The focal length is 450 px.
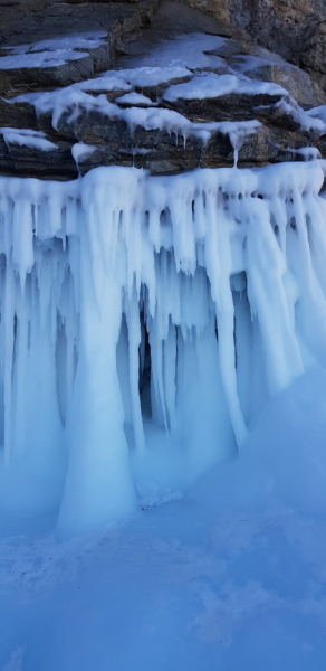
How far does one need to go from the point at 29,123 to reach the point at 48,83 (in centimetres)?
74

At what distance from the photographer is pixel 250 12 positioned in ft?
31.2

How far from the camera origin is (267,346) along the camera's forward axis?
5316 mm

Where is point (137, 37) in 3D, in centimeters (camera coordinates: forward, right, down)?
(715, -40, -474)

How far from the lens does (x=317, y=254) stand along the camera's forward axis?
580 cm

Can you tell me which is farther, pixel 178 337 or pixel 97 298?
pixel 178 337

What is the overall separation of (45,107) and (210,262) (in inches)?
105

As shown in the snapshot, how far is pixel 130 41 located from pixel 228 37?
173 cm

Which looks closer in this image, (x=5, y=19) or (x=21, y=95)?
(x=21, y=95)

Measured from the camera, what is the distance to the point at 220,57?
6609mm

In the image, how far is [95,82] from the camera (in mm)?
5543

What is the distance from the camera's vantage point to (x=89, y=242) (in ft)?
16.6

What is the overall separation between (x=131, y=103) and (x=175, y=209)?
142 centimetres

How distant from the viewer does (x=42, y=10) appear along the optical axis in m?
7.34

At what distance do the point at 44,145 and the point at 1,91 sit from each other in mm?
1091

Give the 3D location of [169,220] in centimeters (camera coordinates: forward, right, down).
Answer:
(552, 8, -141)

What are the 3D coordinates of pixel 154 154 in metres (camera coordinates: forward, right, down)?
(5.44, -0.10, -2.18)

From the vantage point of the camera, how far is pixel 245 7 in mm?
9508

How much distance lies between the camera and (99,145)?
17.4ft

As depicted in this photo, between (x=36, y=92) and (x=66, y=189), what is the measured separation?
4.90ft
